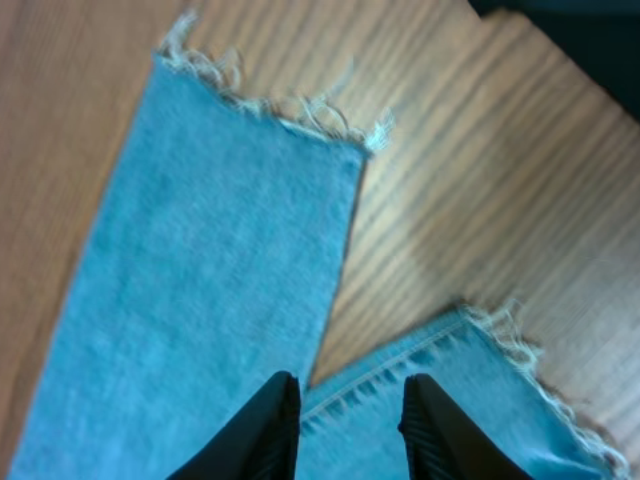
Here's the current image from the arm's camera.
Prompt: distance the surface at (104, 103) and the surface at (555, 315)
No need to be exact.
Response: 26 cm

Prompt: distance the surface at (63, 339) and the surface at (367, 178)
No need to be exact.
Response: 22 cm

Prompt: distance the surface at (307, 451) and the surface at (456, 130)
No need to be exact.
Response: 20 cm

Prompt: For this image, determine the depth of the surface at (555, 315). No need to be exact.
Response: 20 cm

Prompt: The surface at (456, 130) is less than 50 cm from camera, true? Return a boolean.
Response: true

